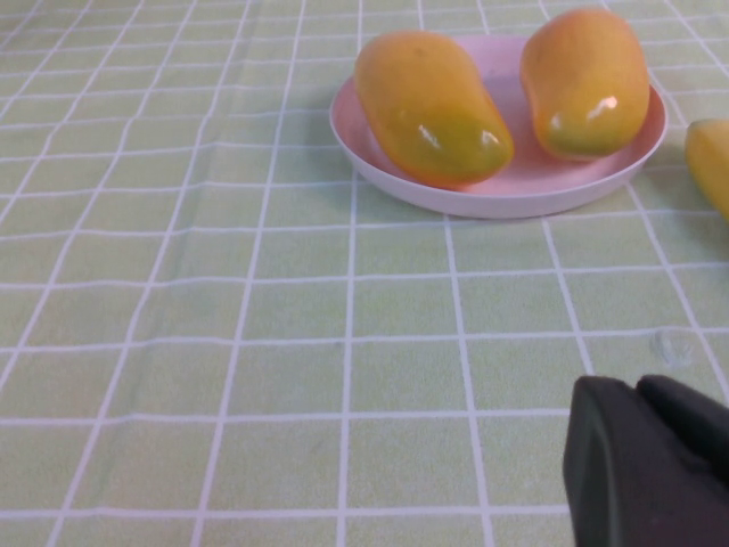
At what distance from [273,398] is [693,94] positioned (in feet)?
1.084

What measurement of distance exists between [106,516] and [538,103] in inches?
11.08

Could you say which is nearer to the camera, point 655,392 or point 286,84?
point 655,392

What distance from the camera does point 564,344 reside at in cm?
28.4

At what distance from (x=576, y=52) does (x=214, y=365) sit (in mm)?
245

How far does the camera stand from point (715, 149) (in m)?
0.337

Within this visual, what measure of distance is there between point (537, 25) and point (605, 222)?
25.2cm

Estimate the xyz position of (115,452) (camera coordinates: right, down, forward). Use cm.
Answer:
(-9.2, 6.4, 26.0)

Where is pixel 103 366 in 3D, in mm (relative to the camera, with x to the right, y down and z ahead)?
(-109, 35, 294)

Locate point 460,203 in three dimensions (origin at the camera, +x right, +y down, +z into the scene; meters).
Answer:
(0.050, -0.039, 0.340)

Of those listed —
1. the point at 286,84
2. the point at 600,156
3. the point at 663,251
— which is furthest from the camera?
the point at 286,84

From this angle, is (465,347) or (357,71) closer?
(465,347)

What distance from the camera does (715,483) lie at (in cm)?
7.9

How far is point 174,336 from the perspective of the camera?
0.303m

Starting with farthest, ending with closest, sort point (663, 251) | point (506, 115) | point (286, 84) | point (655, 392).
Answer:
1. point (286, 84)
2. point (506, 115)
3. point (663, 251)
4. point (655, 392)

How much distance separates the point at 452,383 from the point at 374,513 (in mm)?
63

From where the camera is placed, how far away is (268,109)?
1.495 ft

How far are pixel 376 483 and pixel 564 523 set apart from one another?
63 millimetres

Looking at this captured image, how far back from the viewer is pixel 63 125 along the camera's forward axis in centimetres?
45.9

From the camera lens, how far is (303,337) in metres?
0.297

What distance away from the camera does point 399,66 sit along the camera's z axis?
361 millimetres

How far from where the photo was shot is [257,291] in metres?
0.322

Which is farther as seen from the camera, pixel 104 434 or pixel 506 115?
pixel 506 115
